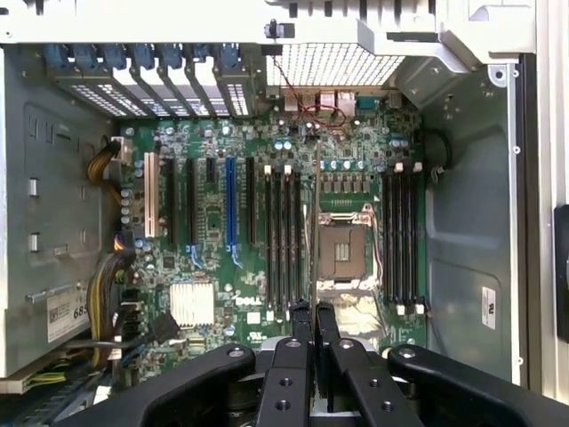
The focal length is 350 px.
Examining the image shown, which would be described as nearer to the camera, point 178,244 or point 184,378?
point 184,378

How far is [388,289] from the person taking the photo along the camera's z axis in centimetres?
37.1

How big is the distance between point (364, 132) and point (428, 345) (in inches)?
9.39

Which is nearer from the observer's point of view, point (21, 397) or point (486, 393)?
point (486, 393)

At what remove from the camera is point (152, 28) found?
0.22m

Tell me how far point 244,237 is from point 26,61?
0.745ft

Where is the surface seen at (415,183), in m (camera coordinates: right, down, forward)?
(0.141, -0.036, 0.373)

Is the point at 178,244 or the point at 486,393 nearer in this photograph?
the point at 486,393

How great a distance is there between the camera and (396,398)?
7.8cm

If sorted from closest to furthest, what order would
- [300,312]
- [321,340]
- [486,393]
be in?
[486,393], [321,340], [300,312]

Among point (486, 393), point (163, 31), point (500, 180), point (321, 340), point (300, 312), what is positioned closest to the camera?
point (486, 393)

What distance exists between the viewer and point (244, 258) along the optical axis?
368mm

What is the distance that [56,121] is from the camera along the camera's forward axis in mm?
267

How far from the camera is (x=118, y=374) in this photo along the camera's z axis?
0.33 m

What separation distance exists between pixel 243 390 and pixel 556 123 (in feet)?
0.81

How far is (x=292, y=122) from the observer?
0.37 metres

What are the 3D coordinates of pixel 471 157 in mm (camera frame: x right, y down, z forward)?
(154, -49, 286)

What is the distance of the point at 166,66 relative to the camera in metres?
0.25

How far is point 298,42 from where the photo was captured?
22.3cm

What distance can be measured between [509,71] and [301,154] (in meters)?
0.20

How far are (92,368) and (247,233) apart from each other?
0.18m

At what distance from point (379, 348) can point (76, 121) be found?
0.36 metres

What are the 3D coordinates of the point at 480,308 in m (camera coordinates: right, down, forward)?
(0.158, 0.073, 0.279)
